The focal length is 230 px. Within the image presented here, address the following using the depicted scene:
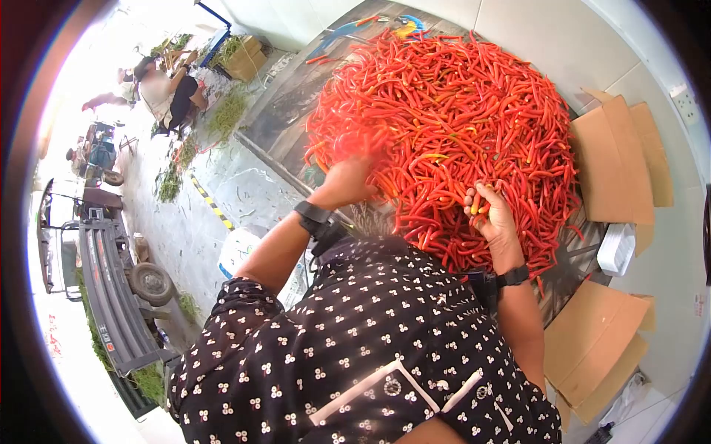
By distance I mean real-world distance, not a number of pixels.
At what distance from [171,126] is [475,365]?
9.180 feet

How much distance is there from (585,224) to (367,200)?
1.960ft

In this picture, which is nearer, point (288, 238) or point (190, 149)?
point (288, 238)

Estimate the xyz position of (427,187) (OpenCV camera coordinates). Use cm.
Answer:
(10.4, -9.4, 44.0)

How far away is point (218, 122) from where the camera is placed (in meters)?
1.335

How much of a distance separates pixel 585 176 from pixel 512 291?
1.325 ft

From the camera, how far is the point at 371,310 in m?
0.190

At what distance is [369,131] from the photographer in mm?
441

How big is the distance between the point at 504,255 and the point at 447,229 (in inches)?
5.85

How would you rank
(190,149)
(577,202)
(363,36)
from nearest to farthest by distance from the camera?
1. (577,202)
2. (363,36)
3. (190,149)

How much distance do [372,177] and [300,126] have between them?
0.814ft

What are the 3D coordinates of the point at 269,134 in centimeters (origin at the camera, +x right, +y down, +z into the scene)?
(-28.8, -27.4, 52.5)

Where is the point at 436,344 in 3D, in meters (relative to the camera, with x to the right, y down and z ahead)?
(0.052, 0.093, 0.173)

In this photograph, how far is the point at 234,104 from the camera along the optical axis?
4.255 feet

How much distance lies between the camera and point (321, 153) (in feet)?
1.631

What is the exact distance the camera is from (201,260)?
131.6 cm

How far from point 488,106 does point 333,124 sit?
0.356m

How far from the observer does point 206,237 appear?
4.416 ft

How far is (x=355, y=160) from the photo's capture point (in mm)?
395

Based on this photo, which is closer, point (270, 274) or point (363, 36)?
point (270, 274)

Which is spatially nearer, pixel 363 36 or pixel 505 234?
pixel 505 234

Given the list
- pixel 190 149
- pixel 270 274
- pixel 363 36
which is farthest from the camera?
pixel 190 149

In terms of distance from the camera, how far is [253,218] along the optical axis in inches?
49.98
